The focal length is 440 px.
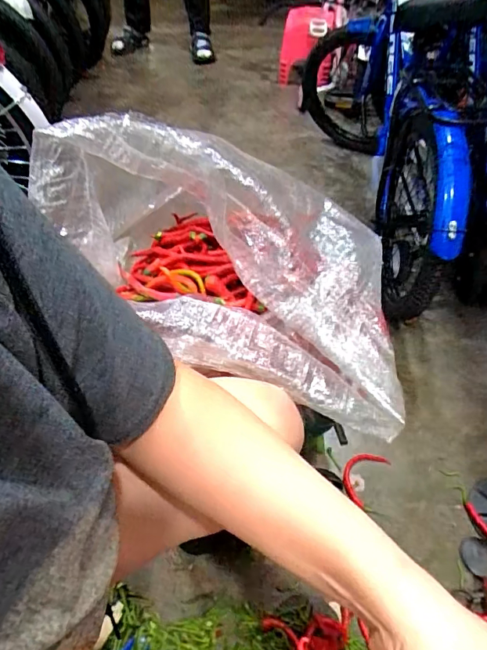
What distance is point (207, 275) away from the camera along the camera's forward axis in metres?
0.547

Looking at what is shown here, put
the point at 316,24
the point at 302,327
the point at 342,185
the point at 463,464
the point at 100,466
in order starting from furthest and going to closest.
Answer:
1. the point at 316,24
2. the point at 342,185
3. the point at 463,464
4. the point at 302,327
5. the point at 100,466

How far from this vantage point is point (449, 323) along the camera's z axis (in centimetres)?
110.7

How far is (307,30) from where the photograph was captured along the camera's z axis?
6.052ft

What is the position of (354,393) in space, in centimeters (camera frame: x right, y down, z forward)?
(12.0, 7.4, 47.2)

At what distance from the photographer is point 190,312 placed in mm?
450

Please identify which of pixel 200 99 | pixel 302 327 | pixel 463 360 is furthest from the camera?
pixel 200 99

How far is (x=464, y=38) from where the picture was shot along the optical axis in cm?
113.1

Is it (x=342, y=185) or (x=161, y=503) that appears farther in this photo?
(x=342, y=185)

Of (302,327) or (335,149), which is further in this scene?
(335,149)

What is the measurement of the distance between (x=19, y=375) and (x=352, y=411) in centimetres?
35.3

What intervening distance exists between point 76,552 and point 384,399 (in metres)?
0.358

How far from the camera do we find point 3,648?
17.1cm

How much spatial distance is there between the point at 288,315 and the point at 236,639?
1.586ft

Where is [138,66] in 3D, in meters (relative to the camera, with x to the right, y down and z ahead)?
(-0.490, -1.214, 2.044)

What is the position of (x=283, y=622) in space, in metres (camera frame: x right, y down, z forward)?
(0.058, 0.439, 0.642)

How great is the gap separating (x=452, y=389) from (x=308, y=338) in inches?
23.91

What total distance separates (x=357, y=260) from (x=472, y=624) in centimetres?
42.1

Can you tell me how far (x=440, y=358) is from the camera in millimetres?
1031

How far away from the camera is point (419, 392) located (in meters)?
0.953

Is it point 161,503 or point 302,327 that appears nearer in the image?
point 161,503

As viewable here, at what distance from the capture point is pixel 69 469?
0.210 meters

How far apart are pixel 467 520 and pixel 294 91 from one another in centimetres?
165.3
